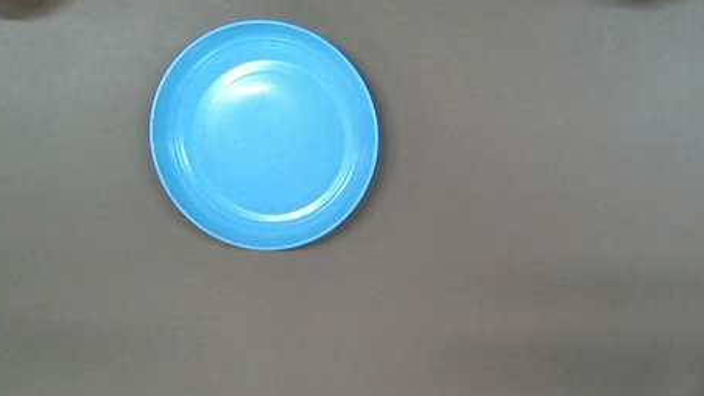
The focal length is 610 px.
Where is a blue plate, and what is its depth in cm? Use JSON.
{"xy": [264, 116], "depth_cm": 53.9}
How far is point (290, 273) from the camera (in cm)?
57.1
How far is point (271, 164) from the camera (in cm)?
54.7
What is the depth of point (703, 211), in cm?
56.9
